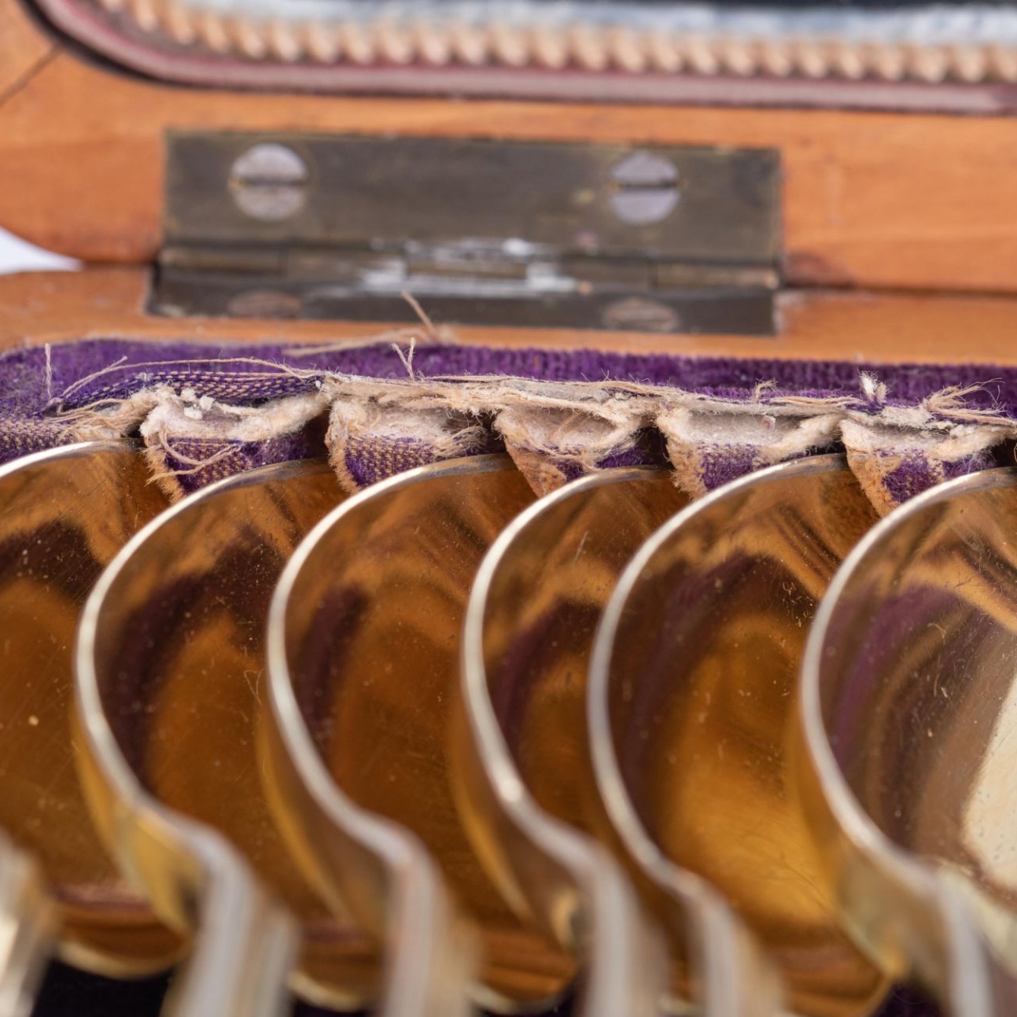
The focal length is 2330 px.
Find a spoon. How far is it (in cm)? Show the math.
Position in the image: (403, 682)
Endpoints: (362, 491), (489, 1008)
Size in pixels = √((489 − 362)² + (1008 − 491)²) = 532 px
Actual size ≈ 3.1 cm
Distance from the camera = focal length × actual size / size in pixels = 2330 × 3.1 / 532 = 13.6 cm
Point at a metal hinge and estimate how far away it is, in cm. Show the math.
Position in the image: (473, 231)
Endpoints: (165, 222), (776, 241)
Size in pixels = √((776 − 165)² + (241 − 222)²) = 611 px
Actual size ≈ 3.9 cm
Distance from the camera = focal length × actual size / size in pixels = 2330 × 3.9 / 611 = 14.9 cm
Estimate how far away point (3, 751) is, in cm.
13.0
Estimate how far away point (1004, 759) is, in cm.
13.8
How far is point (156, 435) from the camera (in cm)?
13.8
